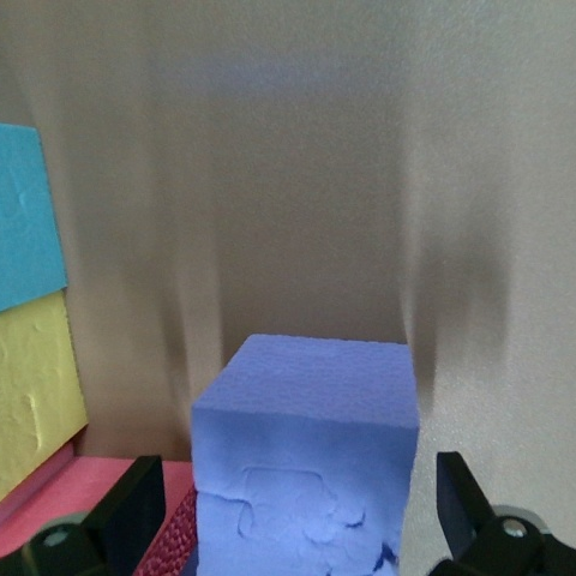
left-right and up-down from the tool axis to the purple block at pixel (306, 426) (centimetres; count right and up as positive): +0.4, +3.1
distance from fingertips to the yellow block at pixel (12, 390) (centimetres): 10.0
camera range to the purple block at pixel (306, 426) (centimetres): 11.7
